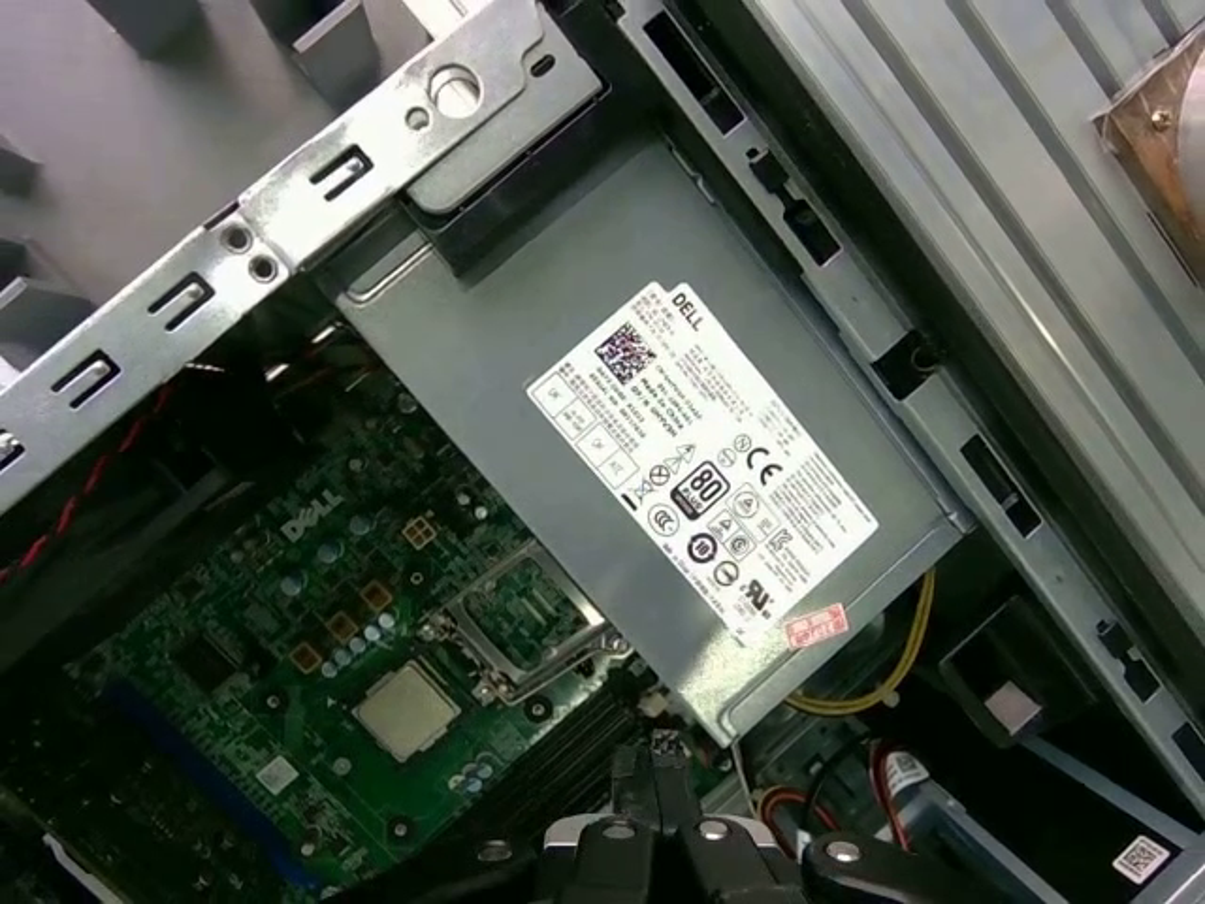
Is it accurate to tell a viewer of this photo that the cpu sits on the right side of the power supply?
no
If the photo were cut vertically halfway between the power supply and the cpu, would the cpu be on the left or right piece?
left
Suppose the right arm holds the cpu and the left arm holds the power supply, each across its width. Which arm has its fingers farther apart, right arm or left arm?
left arm
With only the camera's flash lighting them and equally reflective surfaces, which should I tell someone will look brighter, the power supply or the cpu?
the power supply
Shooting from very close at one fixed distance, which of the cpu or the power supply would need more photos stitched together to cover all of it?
the power supply
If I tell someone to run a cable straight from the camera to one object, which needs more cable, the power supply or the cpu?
the cpu
